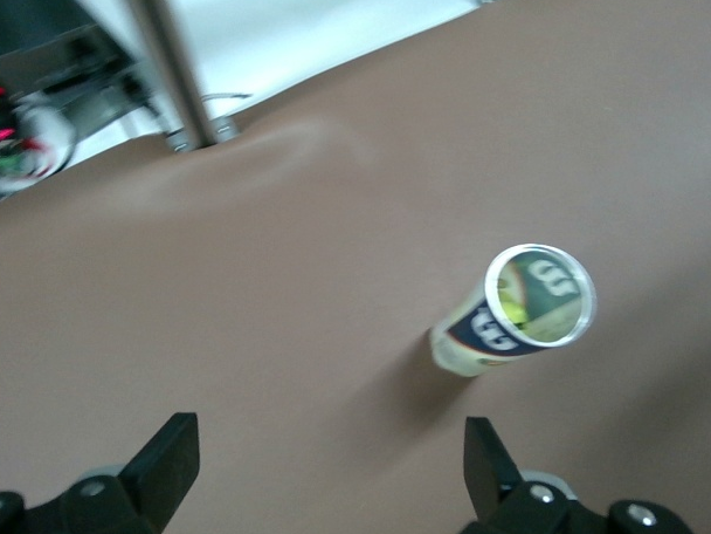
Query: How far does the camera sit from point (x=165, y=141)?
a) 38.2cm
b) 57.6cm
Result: b
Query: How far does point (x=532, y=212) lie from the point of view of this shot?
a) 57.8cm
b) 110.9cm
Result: a
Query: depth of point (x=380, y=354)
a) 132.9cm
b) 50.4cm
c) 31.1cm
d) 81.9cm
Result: b
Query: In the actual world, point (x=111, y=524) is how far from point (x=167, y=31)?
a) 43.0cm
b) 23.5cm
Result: a
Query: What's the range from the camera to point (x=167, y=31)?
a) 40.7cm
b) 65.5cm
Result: a
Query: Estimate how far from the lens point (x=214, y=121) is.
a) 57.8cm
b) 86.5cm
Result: a
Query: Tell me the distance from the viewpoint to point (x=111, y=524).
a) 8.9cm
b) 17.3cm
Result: a
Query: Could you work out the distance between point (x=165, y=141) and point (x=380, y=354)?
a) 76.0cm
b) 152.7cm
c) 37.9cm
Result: c
